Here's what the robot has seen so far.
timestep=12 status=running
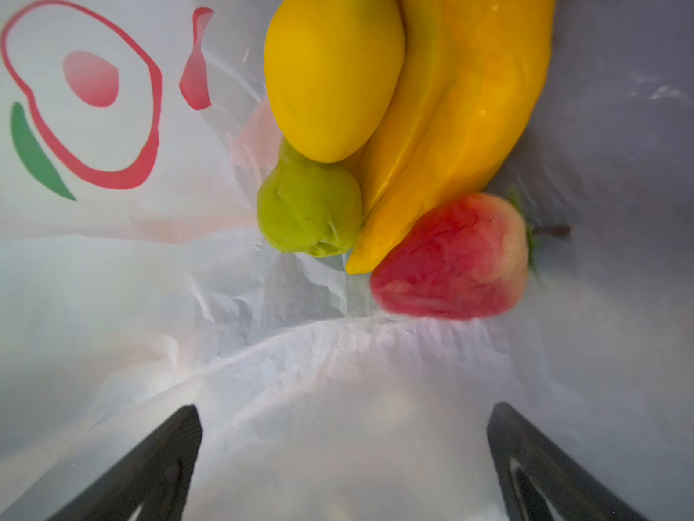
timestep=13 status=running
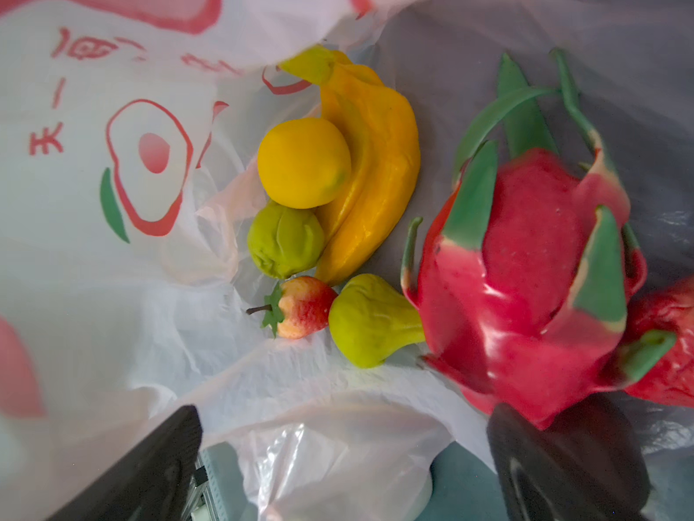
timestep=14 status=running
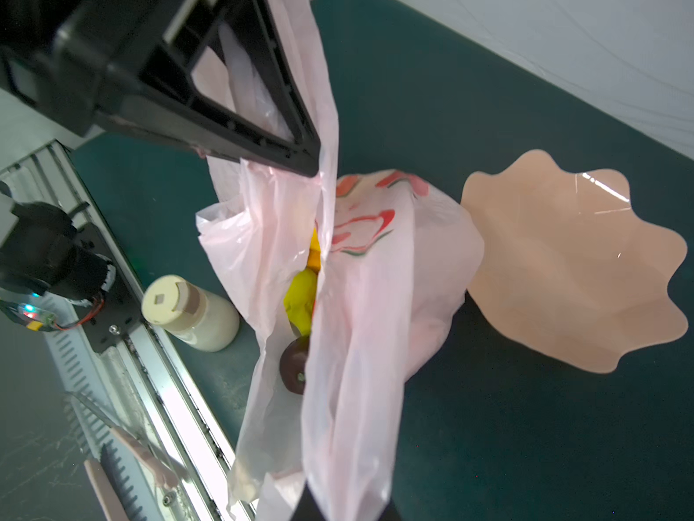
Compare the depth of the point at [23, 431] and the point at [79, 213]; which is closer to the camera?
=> point at [23, 431]
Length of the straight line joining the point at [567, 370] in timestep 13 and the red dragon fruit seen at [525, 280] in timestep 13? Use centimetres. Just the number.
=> 3.8
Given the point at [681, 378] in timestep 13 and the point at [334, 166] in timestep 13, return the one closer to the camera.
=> point at [681, 378] in timestep 13
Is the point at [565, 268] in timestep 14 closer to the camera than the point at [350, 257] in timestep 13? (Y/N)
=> N
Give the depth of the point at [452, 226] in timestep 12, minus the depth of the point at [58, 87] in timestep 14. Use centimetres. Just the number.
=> 5.4
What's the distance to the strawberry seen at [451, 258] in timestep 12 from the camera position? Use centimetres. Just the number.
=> 12.3
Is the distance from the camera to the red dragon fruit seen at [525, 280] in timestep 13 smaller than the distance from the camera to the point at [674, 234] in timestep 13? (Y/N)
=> Y
